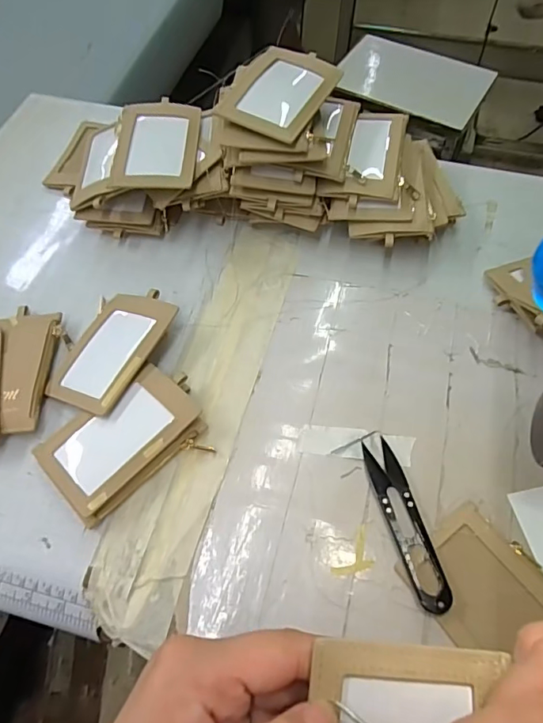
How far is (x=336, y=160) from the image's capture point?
427mm

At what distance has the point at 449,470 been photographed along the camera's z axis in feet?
1.205

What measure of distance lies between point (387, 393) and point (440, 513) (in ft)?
0.326

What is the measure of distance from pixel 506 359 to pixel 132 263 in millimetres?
352

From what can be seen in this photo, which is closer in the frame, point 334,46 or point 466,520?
point 466,520

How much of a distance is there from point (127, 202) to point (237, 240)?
0.112 meters

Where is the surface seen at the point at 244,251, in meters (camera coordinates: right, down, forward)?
(-0.026, -0.107, 0.473)

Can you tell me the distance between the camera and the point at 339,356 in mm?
413

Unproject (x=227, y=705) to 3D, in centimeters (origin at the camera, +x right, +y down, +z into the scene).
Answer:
(-1.5, 11.6, 16.3)

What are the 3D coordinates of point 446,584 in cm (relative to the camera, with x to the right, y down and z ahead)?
(11.6, 14.8, 32.1)

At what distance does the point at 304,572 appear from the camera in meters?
0.337

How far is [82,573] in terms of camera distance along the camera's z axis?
338 millimetres

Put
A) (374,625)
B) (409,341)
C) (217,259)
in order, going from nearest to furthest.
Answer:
(374,625) < (409,341) < (217,259)

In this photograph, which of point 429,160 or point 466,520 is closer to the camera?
point 466,520

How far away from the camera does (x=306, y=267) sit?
0.461 meters

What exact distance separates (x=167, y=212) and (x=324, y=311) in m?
0.189

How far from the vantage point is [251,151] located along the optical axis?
0.409 metres

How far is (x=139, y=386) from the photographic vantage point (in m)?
0.380

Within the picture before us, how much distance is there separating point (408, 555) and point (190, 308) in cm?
27.0

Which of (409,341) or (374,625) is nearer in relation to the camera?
(374,625)

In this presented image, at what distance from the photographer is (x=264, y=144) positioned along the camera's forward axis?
40.2 centimetres

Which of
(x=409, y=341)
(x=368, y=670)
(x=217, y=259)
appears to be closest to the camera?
(x=368, y=670)

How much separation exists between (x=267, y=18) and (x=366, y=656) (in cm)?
151.3
